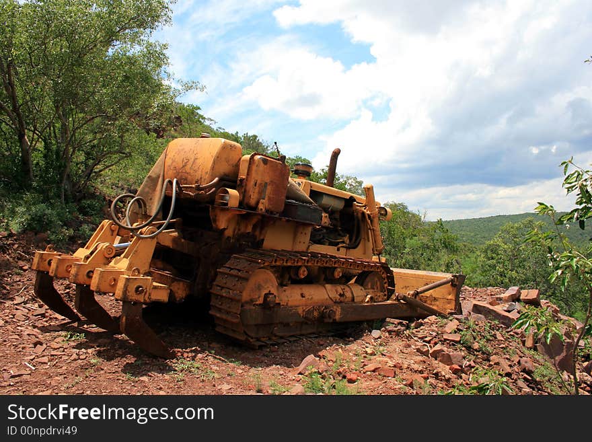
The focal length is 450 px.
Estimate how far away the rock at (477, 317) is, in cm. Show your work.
Edge pixels: (469, 316), (486, 320)
Physical size ≈ 30.1 cm
Size in pixels = √((486 − 469)² + (320 − 316)²) = 17 px
Depth = focal length × physical size / size in pixels = 450 × 30.1 / 17 = 796.8 cm
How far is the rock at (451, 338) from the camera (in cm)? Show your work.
Edge pixels: (442, 335), (460, 338)
Physical size ≈ 25.9 cm
Size in pixels = √((460 − 442)² + (338 − 335)²) = 18 px
Depth = focal length × physical size / size in pixels = 450 × 25.9 / 18 = 647.5 cm
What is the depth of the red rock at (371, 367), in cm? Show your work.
Edge pixels: (363, 368), (381, 367)
Physical size ≈ 19.2 cm
Size in pixels = √((381 − 363)² + (368 − 367)²) = 18 px
Depth = focal length × physical size / size in pixels = 450 × 19.2 / 18 = 480.0 cm
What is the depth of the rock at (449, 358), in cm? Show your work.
Edge pixels: (437, 358), (464, 359)
Physical size ≈ 32.1 cm
Size in pixels = √((464 − 437)² + (359 − 358)²) = 27 px
Depth = focal length × physical size / size in pixels = 450 × 32.1 / 27 = 535.0 cm
